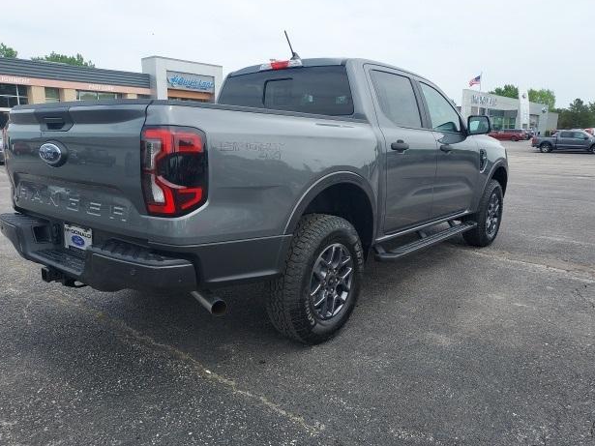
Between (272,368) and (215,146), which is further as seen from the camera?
(272,368)

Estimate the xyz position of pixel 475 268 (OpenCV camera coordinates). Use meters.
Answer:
(1.81, 0.46, 4.94)

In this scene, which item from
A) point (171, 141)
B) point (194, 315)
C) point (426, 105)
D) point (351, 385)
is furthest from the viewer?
point (426, 105)

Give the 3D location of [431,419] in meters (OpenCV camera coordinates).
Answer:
(0.65, 0.96, 2.37)

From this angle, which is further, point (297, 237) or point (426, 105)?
point (426, 105)

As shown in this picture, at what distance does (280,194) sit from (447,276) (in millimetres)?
2633

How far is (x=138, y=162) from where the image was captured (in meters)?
2.28

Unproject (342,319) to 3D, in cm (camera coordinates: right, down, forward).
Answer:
(30, 65, 325)

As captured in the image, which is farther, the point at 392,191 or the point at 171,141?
the point at 392,191

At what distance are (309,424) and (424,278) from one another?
259 centimetres

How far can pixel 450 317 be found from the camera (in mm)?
3627

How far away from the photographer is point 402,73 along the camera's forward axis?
4.24 metres

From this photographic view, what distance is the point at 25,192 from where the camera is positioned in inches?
124

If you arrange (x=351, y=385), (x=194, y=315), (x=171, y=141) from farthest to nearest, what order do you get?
(x=194, y=315)
(x=351, y=385)
(x=171, y=141)

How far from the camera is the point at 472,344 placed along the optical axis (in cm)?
317

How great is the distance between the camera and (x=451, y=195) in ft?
15.5

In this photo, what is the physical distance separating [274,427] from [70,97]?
33.6 m

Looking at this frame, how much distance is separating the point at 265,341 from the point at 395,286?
1.60 metres

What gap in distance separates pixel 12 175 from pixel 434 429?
9.99 feet

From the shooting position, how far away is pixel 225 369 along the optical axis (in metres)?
2.83

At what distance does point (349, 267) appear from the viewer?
330 cm

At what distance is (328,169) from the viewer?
295 cm

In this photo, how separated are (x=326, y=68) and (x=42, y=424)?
2.96 metres
